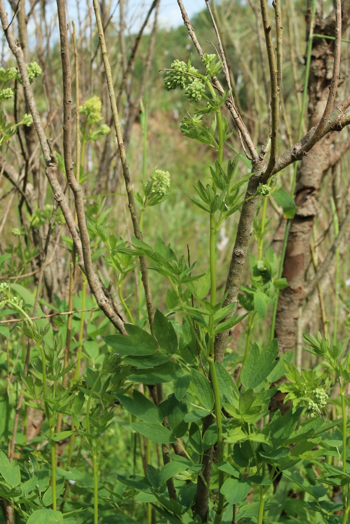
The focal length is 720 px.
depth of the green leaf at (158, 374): 107.4 cm.
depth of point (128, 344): 106.1 cm.
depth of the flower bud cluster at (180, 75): 103.8 cm.
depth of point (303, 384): 111.9 cm.
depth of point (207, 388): 104.6 cm.
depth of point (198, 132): 103.0 cm.
